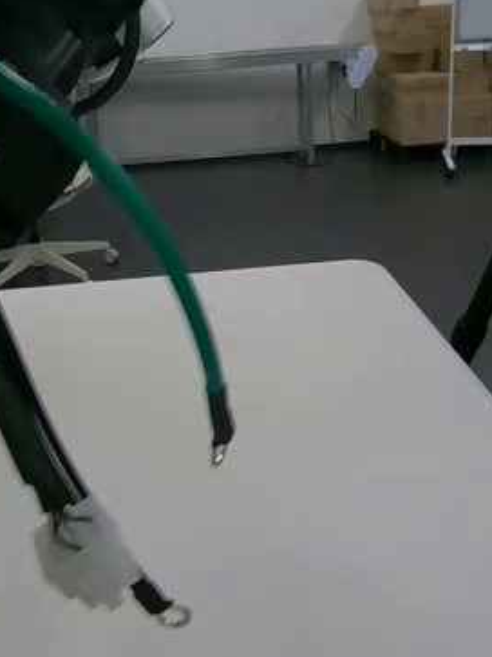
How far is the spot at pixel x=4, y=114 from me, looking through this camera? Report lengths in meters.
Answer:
0.212 m
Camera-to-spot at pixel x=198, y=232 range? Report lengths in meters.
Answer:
3.665 m
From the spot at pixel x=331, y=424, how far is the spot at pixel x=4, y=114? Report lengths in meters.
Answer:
0.558 m
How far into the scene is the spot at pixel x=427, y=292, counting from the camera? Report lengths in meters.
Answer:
2.880 m
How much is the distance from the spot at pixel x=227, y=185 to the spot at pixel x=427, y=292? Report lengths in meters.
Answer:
1.977 m
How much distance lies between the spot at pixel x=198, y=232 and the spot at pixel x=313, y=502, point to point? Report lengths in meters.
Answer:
3.131 m
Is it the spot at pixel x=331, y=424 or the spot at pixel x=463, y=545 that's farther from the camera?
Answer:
The spot at pixel x=331, y=424
